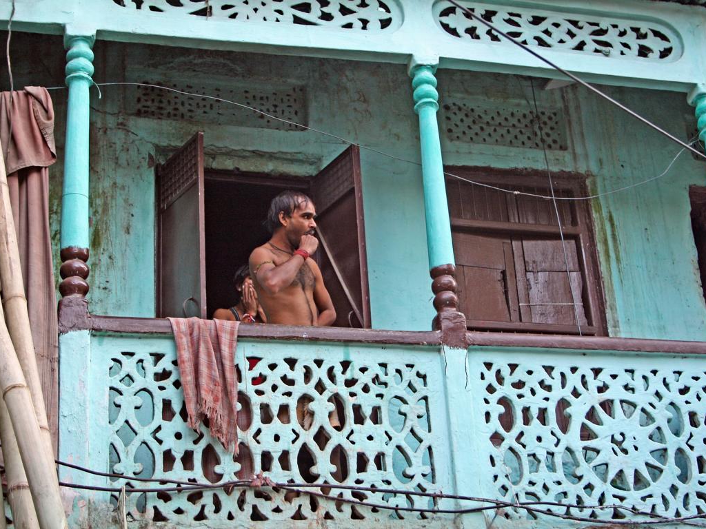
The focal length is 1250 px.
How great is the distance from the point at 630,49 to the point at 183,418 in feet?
12.9

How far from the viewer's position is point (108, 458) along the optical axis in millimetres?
6207

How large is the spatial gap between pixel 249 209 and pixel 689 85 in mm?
3431

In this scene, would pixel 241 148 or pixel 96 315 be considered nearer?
pixel 96 315

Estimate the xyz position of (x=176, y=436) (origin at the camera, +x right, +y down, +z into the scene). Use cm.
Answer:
(-91, 88, 639)

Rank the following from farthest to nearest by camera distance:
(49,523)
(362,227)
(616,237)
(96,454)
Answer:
(616,237) → (362,227) → (96,454) → (49,523)

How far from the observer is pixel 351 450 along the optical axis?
6598mm

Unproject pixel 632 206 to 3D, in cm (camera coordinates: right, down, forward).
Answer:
(210, -43, 934)

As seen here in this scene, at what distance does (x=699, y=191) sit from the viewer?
9.50 metres

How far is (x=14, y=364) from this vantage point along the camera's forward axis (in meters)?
5.21

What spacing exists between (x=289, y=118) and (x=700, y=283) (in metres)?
3.28

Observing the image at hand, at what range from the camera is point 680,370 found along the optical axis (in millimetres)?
7288

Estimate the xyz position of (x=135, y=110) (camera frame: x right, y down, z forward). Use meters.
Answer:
(-1.50, -1.06, 8.57)

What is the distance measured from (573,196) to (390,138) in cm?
146

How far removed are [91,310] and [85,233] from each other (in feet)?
4.71

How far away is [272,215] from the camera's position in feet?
25.9

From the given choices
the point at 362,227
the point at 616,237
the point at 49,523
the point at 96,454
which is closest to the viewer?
the point at 49,523

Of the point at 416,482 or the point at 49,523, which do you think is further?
the point at 416,482

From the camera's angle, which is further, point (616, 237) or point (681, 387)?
point (616, 237)

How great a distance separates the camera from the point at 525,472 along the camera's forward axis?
673cm

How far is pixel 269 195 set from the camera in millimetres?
8982

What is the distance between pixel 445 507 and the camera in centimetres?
658

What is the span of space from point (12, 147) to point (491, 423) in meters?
3.00
